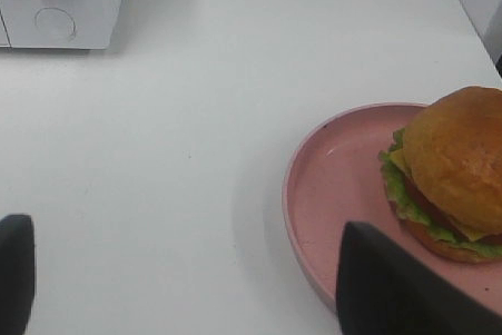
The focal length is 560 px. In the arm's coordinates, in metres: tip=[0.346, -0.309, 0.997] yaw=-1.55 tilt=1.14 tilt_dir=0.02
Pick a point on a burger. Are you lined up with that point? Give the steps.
Burger: at (475, 171)
Spot straight below the gripper: below the image
Error right in the image ≈ 0.170 m
Error up in the image ≈ 0.139 m
Image right, in the arm's axes = (cos(yaw), sin(yaw)) = (cos(-1.55), sin(-1.55)) = (0.021, -1.000)
Image up, in the arm's axes = (-sin(yaw), cos(yaw)) = (1.000, 0.021)
Move = error right · image right + error up · image up = 0.170 · (0.021, -1.000) + 0.139 · (1.000, 0.021) = (0.143, -0.167) m
New position = tip + move = (0.346, -0.309) + (0.143, -0.167) = (0.489, -0.476) m
Distance to move = √(0.143² + (-0.167)²) = 0.220 m
Lined up (within 0.02 m)? 0.220 ≥ 0.02, so no
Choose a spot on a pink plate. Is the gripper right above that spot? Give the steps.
Pink plate: at (331, 188)
Spot straight below the gripper: below the image
Error right in the image ≈ 0.111 m
Error up in the image ≈ 0.185 m
Image right, in the arm's axes = (cos(yaw), sin(yaw)) = (cos(-1.55), sin(-1.55)) = (0.021, -1.000)
Image up, in the arm's axes = (-sin(yaw), cos(yaw)) = (1.000, 0.021)
Move = error right · image right + error up · image up = 0.111 · (0.021, -1.000) + 0.185 · (1.000, 0.021) = (0.187, -0.107) m
New position = tip + move = (0.346, -0.309) + (0.187, -0.107) = (0.533, -0.416) m
Distance to move = √(0.187² + (-0.107)²) = 0.215 m
Lined up (within 0.02 m)? 0.215 ≥ 0.02, so no
